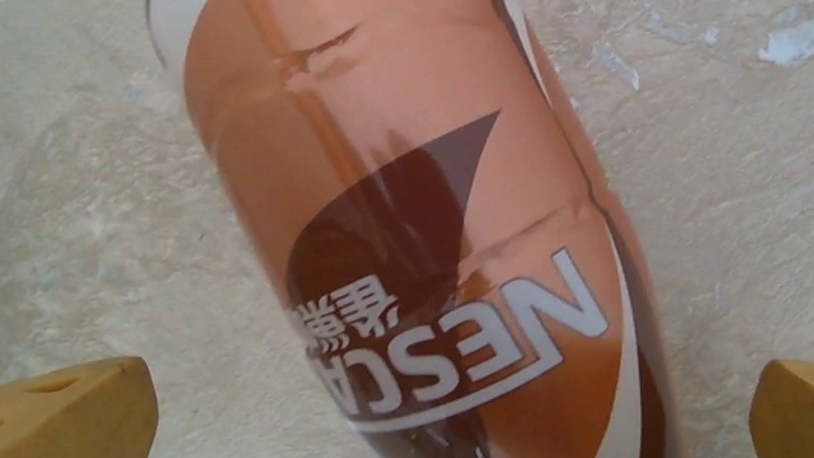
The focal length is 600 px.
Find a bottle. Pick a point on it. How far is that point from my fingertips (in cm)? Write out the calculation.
Where the fingertips would meet: pixel (452, 386), depth ≈ 9.4 cm
Bottle: pixel (443, 236), depth ≈ 7.5 cm
Forward = object depth − fingertip depth = 7.5 − 9.4 = -1.9 cm
Right of the fingertips ≈ -0.1 cm
Down from the fingertips ≈ -2.6 cm
Distance = √(forward² + right² + down²) = √((-1.9)² + (-0.1)² + (-2.6)²) = 3.2 cm
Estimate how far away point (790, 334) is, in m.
0.12
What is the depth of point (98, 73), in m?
0.15
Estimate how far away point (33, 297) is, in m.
0.15
